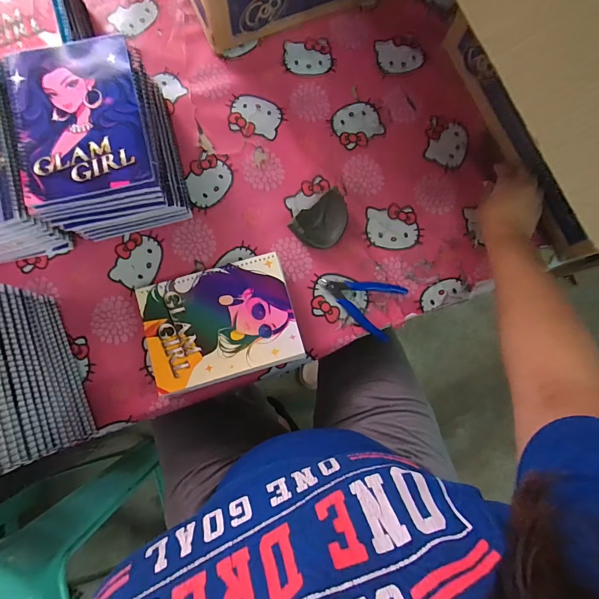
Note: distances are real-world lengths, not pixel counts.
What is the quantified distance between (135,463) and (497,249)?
99.2 centimetres

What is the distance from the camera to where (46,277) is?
51.0 centimetres

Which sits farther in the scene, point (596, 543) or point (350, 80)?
point (350, 80)

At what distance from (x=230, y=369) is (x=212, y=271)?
0.136m

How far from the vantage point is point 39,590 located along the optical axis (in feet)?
1.919

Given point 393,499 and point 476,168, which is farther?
point 476,168

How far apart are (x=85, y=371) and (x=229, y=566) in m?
0.366

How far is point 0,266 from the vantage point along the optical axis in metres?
0.507

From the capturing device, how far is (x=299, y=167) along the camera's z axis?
1.802 ft

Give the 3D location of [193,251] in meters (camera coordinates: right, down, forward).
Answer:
(-0.156, -0.071, 0.524)

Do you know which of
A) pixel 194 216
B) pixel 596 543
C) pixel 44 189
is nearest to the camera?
pixel 596 543

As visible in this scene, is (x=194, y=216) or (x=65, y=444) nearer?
(x=65, y=444)

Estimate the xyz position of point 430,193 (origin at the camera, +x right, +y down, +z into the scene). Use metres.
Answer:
(0.202, -0.164, 0.550)

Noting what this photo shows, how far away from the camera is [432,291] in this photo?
0.524m

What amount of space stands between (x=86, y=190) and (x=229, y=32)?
33.1cm

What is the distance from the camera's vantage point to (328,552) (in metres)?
0.219

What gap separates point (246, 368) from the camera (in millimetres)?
472

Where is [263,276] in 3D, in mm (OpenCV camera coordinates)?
(-50, -32, 494)

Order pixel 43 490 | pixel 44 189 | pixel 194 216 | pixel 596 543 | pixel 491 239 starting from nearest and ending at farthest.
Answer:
pixel 596 543, pixel 44 189, pixel 491 239, pixel 194 216, pixel 43 490

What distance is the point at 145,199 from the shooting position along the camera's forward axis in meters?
0.442

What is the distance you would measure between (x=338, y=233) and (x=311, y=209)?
5.7 cm

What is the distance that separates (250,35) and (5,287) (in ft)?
1.638

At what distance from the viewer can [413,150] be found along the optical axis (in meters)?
0.554
